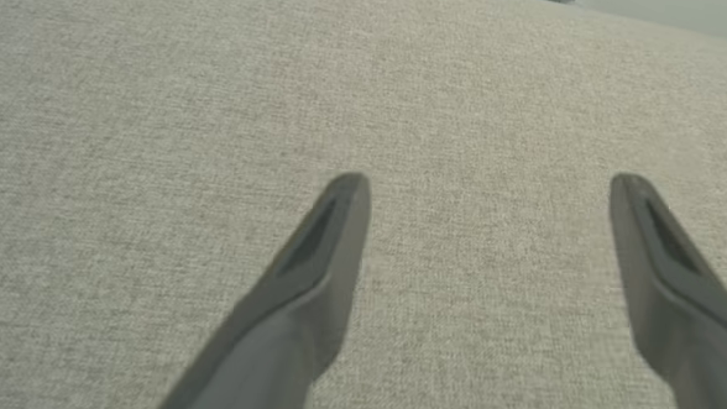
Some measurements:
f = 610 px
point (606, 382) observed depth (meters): 0.171
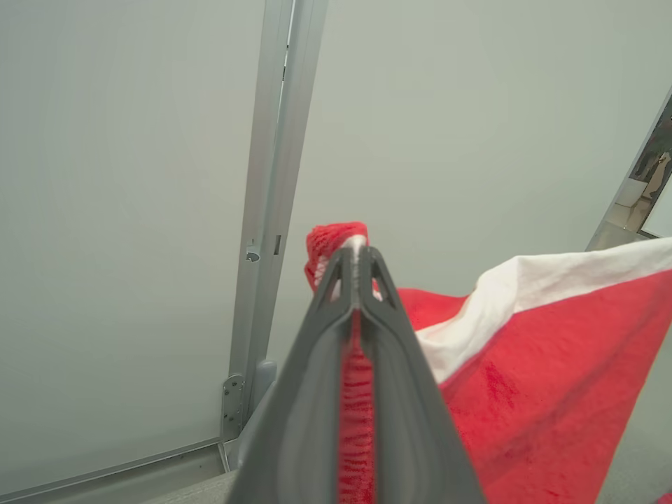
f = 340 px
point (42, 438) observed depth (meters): 0.487
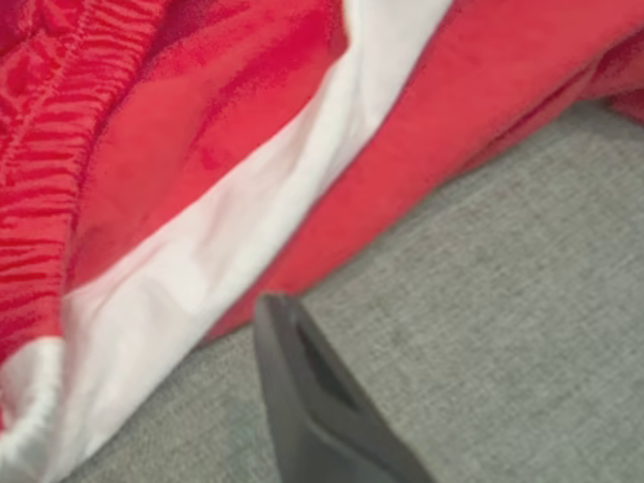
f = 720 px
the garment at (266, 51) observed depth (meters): 0.144
